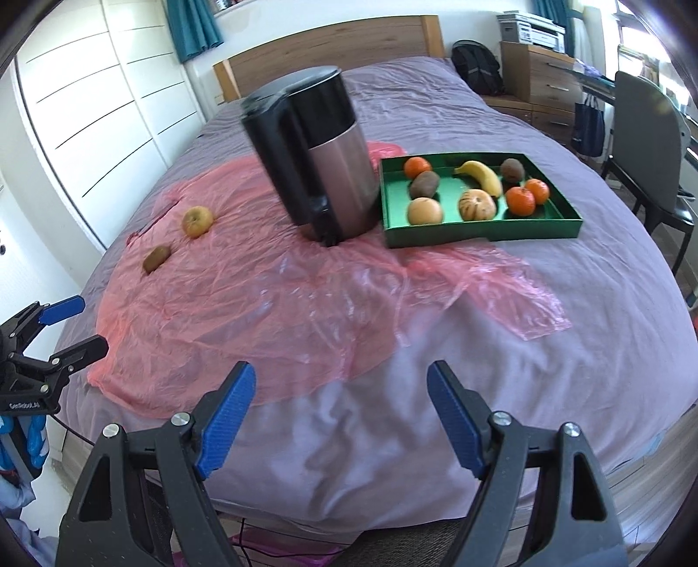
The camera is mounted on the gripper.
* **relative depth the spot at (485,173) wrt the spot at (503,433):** 301 mm.
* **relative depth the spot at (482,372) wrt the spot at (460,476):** 42 mm.
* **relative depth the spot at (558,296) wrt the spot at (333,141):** -55 mm.
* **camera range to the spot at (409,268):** 289 mm.
